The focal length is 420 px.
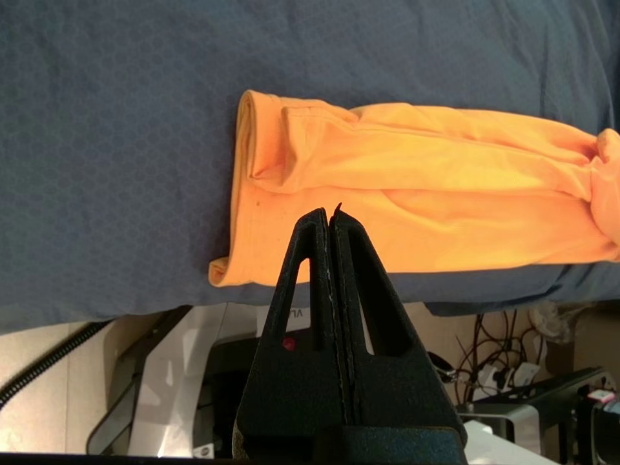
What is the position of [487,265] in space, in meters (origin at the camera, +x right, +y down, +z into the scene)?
(0.172, 0.033, 0.418)

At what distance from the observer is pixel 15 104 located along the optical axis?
0.675ft

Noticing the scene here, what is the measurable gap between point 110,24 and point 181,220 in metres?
0.114

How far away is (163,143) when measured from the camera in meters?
0.242

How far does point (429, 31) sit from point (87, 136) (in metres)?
0.292

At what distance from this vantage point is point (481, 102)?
0.398 m

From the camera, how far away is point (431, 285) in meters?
0.431

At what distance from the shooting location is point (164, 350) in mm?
565

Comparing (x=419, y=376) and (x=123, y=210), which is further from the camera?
(x=123, y=210)

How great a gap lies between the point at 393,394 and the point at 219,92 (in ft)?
0.731

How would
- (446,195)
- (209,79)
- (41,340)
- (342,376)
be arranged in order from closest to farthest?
(342,376) < (209,79) < (446,195) < (41,340)

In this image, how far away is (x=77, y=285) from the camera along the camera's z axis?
250mm

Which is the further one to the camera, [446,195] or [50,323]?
[446,195]

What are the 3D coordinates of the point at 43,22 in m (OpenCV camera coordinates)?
(-0.135, -0.106, 0.207)

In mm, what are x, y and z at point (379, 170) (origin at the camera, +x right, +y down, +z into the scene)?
(48, -43, 297)

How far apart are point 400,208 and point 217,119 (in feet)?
0.501

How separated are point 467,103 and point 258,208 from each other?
0.774ft

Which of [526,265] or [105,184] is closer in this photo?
[105,184]

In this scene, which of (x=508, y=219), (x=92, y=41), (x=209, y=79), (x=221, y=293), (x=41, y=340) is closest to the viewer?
(x=92, y=41)

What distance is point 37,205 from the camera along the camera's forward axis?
22.0cm

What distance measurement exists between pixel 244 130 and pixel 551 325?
53.53 inches

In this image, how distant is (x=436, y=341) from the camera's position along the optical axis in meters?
1.109

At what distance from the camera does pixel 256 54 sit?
26.9 centimetres
